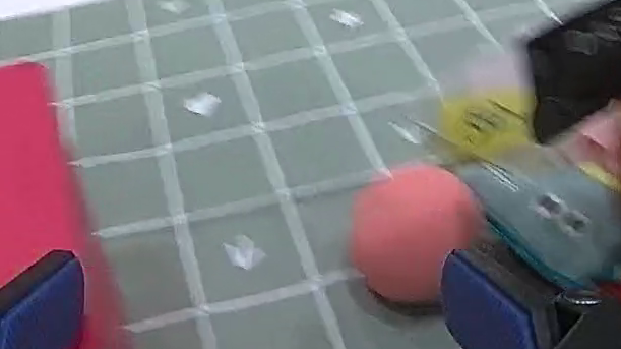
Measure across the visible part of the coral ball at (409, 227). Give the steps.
True size ≈ 5.1 cm
Opposite edges: (372, 289), (445, 170)
Apparent size = √((445 - 372)² + (289 - 170)²) = 140 px
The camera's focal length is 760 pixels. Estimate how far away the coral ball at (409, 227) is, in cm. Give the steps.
Distance from the camera = focal length × true size / apparent size = 760 × 5.1 / 140 = 27.7 cm
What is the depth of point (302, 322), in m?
0.280
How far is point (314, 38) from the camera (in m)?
0.418
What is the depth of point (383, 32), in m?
0.418
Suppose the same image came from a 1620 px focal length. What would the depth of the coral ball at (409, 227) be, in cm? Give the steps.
Distance from the camera = focal length × true size / apparent size = 1620 × 5.1 / 140 = 59.0 cm
